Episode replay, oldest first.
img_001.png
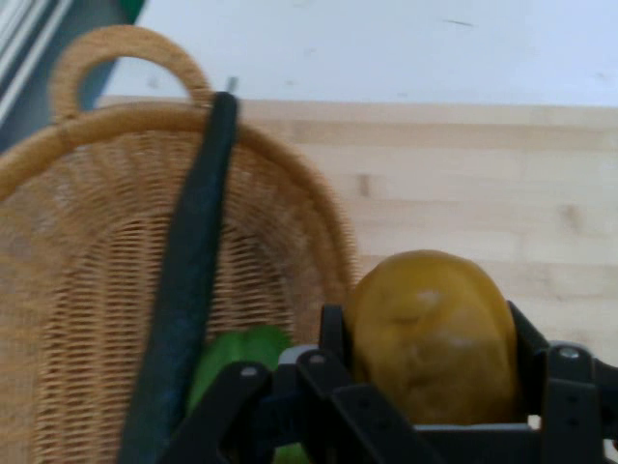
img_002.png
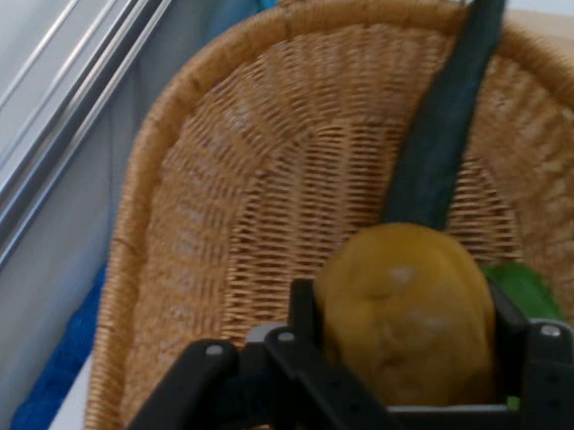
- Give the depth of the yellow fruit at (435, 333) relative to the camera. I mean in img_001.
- 14.5 cm
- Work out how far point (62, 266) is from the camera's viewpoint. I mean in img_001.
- 42.0 cm
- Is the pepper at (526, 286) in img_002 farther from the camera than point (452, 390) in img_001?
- Yes
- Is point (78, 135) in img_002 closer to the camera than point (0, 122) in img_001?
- Yes
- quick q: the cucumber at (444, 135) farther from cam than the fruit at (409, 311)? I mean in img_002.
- Yes
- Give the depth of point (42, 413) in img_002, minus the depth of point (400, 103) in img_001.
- 8.9 cm
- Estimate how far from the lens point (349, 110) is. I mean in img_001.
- 48.8 cm
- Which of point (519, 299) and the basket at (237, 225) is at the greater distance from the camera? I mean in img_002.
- The basket at (237, 225)
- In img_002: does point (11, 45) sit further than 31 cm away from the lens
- Yes
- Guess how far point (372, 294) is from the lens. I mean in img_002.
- 15.1 cm
